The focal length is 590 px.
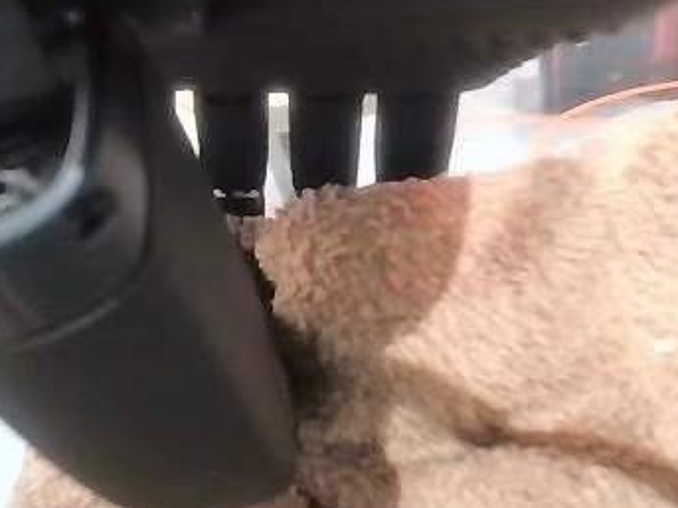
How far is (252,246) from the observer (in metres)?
0.10

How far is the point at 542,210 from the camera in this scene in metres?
0.11

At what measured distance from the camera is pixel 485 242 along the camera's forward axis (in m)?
0.10

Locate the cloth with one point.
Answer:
(593, 495)

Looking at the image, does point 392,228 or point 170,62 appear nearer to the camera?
point 170,62

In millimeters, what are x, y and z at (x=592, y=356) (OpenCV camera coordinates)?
(39, 16, 98)

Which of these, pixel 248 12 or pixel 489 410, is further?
pixel 489 410

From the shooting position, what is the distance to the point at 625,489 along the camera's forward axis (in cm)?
9.3

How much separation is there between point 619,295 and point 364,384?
0.144 feet

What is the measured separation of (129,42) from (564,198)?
0.259ft

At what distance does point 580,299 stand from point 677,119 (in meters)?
0.04

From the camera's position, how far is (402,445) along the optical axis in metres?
0.10

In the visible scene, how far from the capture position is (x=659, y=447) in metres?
0.09

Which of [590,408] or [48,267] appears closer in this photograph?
[48,267]

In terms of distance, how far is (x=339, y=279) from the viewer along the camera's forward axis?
0.319 feet

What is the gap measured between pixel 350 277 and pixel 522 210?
0.03 m

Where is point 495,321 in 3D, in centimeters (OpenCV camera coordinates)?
(2.5, 1.1, 9.9)

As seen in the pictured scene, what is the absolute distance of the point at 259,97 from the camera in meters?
0.11
